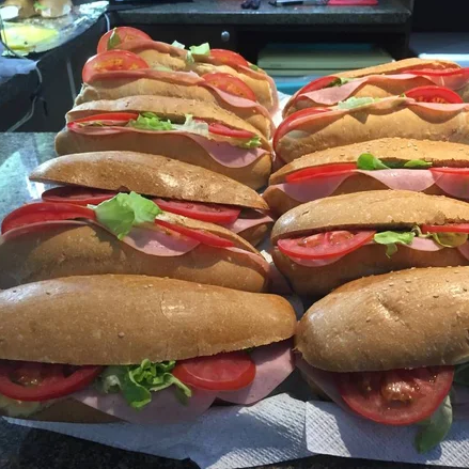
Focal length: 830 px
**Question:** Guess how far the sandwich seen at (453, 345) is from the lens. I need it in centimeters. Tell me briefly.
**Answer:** Somewhere near 51.0 cm.

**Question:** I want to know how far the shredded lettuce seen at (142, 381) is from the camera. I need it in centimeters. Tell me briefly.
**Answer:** The camera is 50.6 cm from the shredded lettuce seen at (142, 381).

